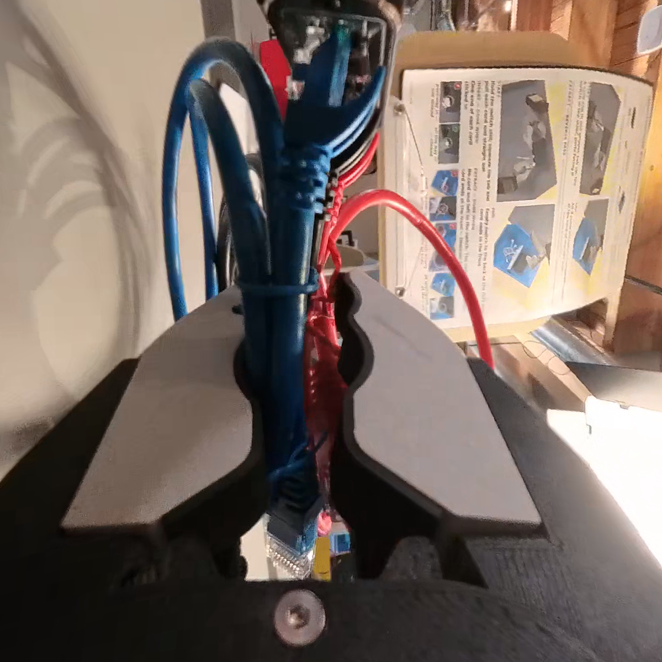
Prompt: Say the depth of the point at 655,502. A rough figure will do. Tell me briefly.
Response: 610 mm or so.

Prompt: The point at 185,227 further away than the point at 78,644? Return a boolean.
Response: true

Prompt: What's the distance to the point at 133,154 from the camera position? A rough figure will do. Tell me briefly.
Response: About 193 mm.

